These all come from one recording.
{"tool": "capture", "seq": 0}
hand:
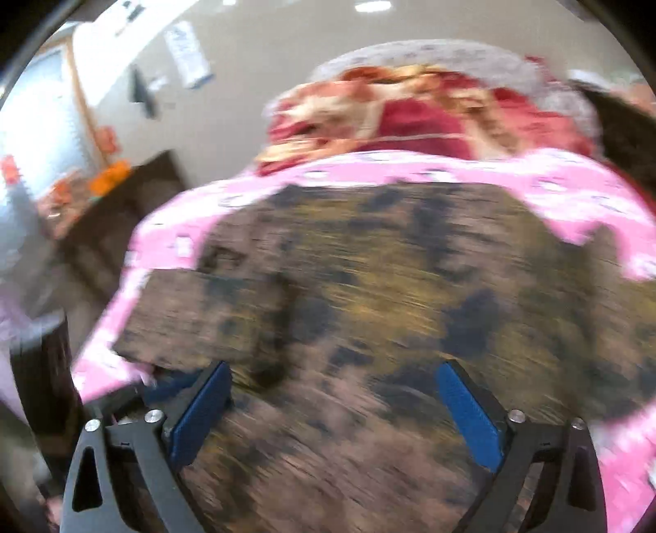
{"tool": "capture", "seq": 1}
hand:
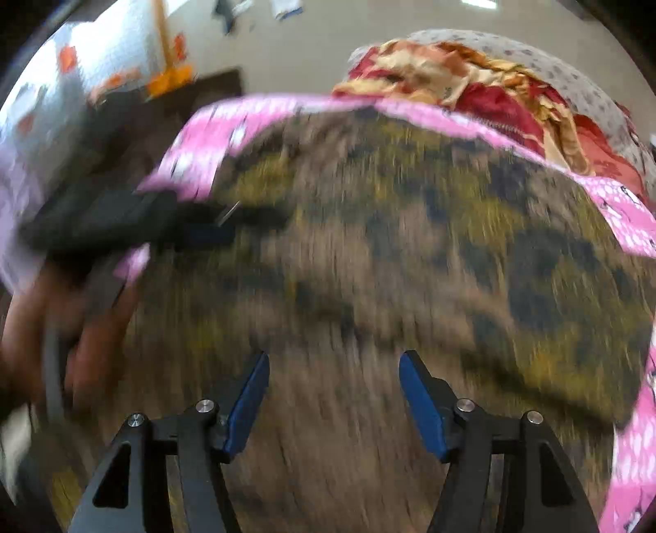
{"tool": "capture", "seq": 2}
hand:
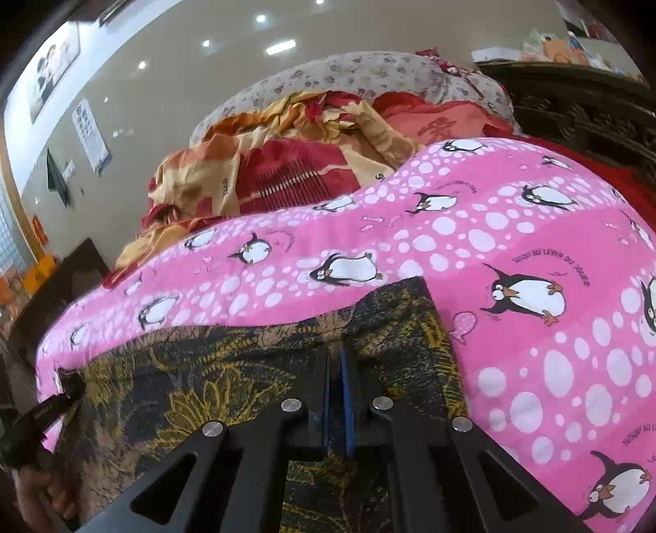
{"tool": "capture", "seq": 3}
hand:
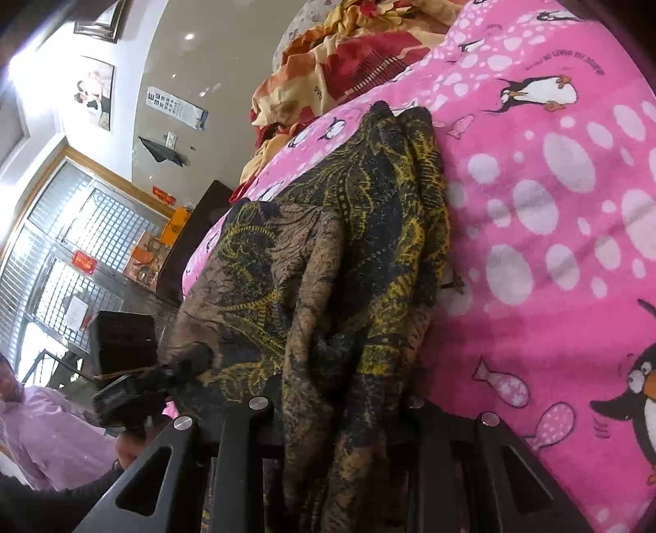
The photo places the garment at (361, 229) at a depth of 11 centimeters.
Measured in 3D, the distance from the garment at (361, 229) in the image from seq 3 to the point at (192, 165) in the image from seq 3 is 200 centimeters.
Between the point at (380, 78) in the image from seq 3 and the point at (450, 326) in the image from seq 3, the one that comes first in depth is the point at (450, 326) in the image from seq 3.
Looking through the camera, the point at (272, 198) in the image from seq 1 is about 22 centimeters away.
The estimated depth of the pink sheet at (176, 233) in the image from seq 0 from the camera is 35 centimeters.
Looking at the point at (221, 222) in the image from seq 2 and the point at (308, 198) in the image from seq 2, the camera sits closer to the point at (221, 222) in the image from seq 2.
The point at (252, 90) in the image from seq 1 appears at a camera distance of 122 centimeters.
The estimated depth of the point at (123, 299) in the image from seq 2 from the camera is 24 centimeters.
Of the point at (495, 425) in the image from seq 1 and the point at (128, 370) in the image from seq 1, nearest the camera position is the point at (495, 425) in the image from seq 1.
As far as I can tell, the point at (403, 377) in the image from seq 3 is 8 centimeters from the camera.
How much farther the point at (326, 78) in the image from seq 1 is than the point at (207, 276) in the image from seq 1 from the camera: 82 centimeters.
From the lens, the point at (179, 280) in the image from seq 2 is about 25 centimeters away.
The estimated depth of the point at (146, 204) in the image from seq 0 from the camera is 126 centimeters.
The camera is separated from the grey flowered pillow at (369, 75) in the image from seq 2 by 54 centimeters.
